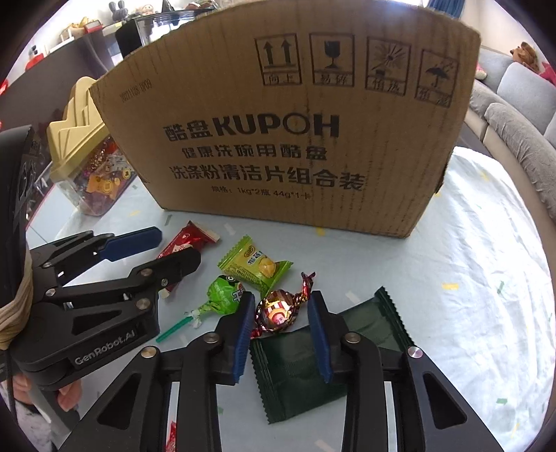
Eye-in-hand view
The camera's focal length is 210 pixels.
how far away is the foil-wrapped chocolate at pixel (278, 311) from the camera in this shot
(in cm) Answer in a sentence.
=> From the lens, the foil-wrapped chocolate at pixel (278, 311) is about 12 cm away.
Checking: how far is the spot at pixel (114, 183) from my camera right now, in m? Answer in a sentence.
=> The spot at pixel (114, 183) sits 0.22 m from the camera.
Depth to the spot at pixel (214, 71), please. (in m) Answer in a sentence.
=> The estimated depth of the spot at pixel (214, 71) from the camera is 0.07 m.
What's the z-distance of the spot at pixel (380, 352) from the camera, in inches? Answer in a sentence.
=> The spot at pixel (380, 352) is at a depth of 3 in.
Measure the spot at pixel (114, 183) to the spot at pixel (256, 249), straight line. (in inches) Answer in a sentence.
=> The Euclidean distance from the spot at pixel (114, 183) to the spot at pixel (256, 249) measures 10 in.
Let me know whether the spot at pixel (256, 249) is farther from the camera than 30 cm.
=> No.
